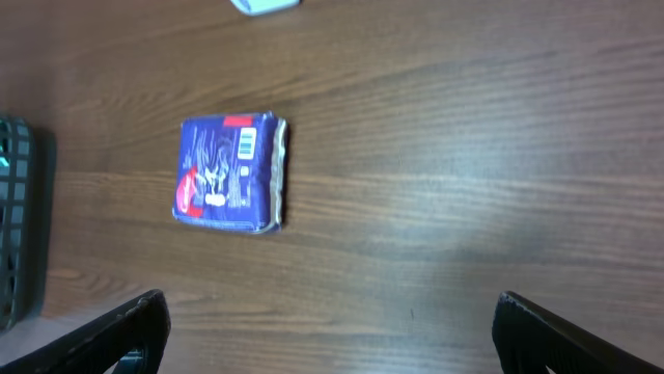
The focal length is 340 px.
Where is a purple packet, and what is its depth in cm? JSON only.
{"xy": [231, 143], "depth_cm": 37.2}
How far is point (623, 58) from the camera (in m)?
0.296
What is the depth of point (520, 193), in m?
0.317
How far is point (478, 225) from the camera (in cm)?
32.9
